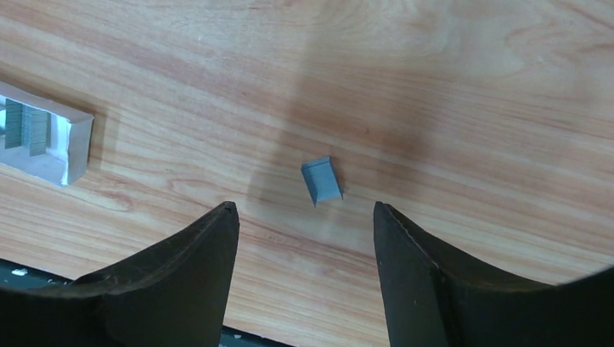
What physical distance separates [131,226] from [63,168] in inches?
1.56

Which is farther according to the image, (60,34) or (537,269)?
(537,269)

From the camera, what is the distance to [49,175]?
152 mm

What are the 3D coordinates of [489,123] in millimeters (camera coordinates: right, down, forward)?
(72, -20, 143)

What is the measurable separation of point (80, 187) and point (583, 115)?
8.52 inches

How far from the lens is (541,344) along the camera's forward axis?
0.047 metres

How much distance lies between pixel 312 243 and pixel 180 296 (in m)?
0.092

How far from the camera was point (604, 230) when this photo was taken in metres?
0.157

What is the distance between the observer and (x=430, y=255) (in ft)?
0.291

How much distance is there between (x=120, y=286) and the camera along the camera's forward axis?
0.223ft

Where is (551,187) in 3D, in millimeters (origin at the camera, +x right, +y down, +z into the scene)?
(102, 6, 151)

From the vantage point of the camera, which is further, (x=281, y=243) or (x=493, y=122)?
(x=281, y=243)

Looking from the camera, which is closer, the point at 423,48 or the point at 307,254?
the point at 423,48

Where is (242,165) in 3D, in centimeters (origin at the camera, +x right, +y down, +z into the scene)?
(-2.8, -0.4, 15.8)

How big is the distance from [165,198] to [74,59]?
2.70 inches

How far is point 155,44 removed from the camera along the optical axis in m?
0.141

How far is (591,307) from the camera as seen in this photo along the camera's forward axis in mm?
39

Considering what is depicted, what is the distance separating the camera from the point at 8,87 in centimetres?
14.6

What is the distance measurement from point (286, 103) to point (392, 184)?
5.6cm

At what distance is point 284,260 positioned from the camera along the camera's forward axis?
17.6 cm
